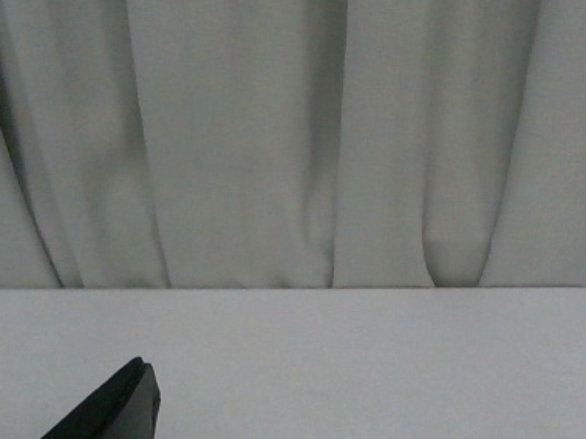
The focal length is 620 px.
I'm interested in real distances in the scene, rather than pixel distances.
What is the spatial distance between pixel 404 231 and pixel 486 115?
0.365 feet

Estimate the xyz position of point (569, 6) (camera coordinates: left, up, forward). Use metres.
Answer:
(-0.171, 0.131, 0.370)

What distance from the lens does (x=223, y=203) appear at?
1.586 feet

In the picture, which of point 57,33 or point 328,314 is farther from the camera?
point 328,314

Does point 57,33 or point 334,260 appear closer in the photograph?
point 57,33

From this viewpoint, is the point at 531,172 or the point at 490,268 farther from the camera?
the point at 490,268

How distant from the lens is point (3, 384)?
0.467 metres

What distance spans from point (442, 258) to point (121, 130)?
0.279m

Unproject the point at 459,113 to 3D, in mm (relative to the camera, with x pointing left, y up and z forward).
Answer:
(-120, 76, 435)

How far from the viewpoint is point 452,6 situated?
0.392 m

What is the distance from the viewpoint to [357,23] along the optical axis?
1.244 feet

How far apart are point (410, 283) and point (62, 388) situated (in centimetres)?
29.0

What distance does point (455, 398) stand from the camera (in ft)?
1.414

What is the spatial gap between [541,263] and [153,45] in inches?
13.80

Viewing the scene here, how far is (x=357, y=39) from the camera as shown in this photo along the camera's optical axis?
385mm

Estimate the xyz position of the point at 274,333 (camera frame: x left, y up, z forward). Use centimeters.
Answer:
(1.5, -9.2, 50.0)

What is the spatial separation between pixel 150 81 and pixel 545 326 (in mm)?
358

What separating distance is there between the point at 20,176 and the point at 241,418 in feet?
0.859

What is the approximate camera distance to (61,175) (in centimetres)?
47.4

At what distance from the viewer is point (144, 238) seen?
0.525 metres

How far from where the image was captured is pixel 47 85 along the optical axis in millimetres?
430
